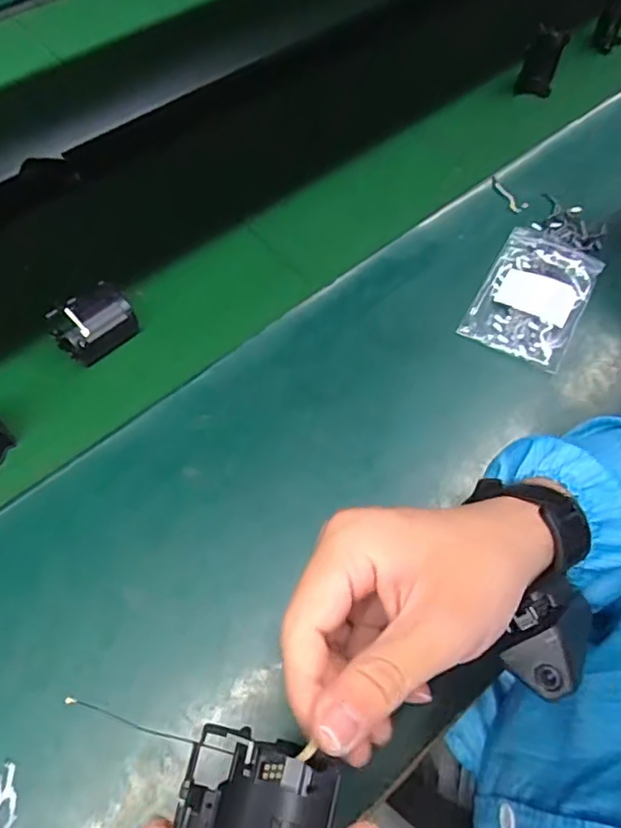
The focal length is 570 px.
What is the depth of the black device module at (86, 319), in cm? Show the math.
Opposite edges: (57, 346), (129, 302)
Physical span: about 7.9 cm
Apparent span = sqrt((129 - 57)^2 + (346 - 302)^2) = 84 px
Distance from the camera = focal length * physical span / apparent span = 570 * 7.9 / 84 = 53.6 cm
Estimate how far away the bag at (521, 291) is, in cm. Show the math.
Opposite edges: (556, 239), (504, 354)
Physical span: about 12.6 cm
Apparent span = sqrt((556 - 504)^2 + (354 - 239)^2) = 126 px
Distance from the camera = focal length * physical span / apparent span = 570 * 12.6 / 126 = 57.0 cm
